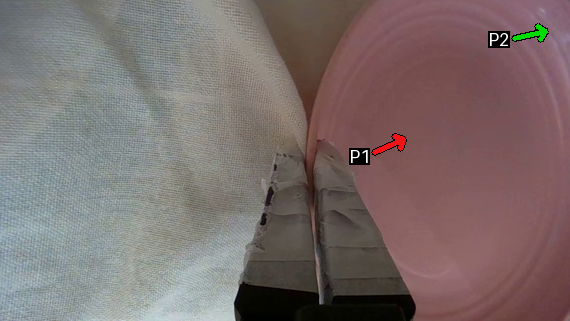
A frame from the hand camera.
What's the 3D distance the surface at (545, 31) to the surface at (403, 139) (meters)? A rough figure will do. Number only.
0.10
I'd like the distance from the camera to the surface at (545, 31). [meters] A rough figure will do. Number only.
0.18
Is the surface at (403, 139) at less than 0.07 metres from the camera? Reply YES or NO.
NO
